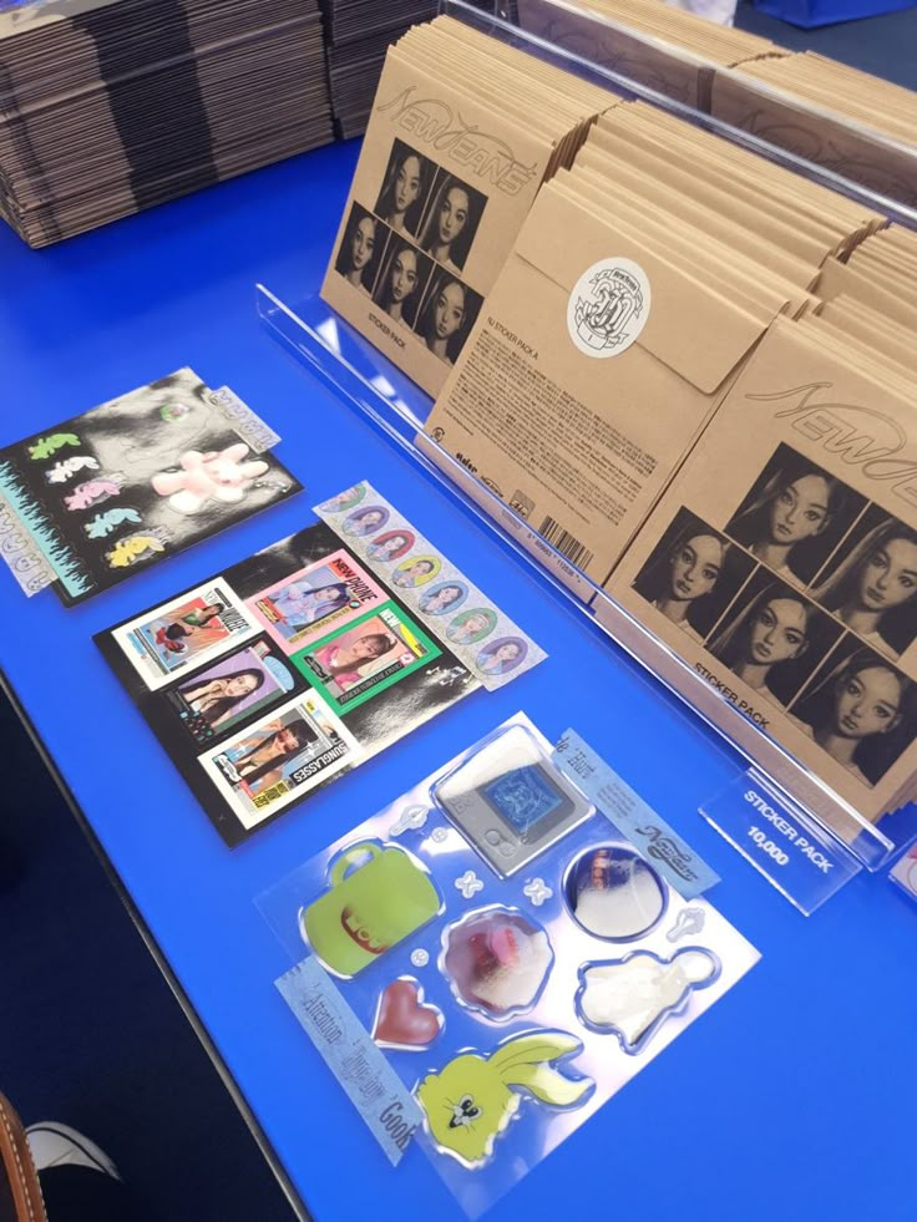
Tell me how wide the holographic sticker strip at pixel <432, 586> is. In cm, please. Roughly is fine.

3 centimetres

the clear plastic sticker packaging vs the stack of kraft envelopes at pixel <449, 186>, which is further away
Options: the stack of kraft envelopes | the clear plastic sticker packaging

the stack of kraft envelopes

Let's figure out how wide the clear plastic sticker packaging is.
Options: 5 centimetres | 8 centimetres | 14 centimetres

14 centimetres

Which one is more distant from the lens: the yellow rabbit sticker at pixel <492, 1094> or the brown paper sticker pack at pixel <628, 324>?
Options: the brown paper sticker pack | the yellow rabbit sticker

the brown paper sticker pack

